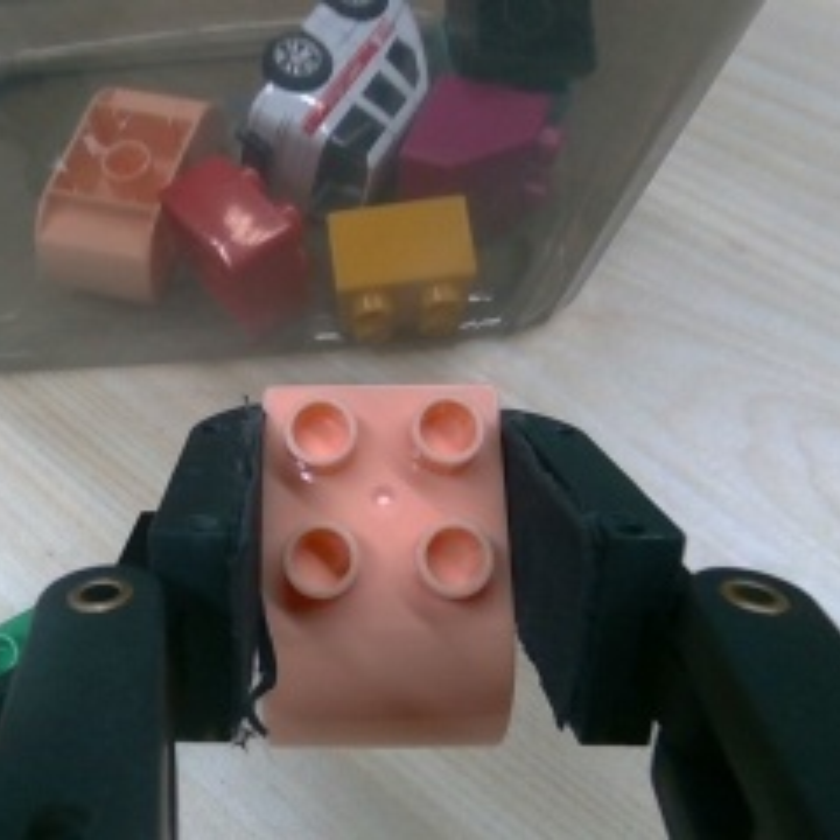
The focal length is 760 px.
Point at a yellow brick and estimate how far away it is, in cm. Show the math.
Pixel: (400, 243)
Opposite edges: (334, 279), (473, 263)
Size in the image = √((473 − 334)² + (279 − 263)²) = 140 px
Physical size ≈ 3.0 cm
Depth = focal length × physical size / size in the image = 760 × 3.0 / 140 = 16.3 cm
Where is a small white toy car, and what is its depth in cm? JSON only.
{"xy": [344, 92], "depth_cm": 11.4}
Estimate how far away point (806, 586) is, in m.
0.168
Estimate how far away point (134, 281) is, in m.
0.162
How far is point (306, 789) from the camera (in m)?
0.159
